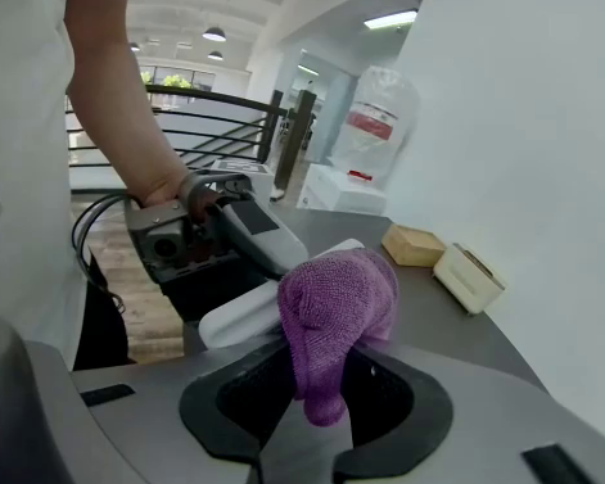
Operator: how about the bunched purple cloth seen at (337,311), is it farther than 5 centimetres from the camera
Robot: yep
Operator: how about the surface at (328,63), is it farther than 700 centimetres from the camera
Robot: nope
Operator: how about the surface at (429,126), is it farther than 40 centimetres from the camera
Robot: yep
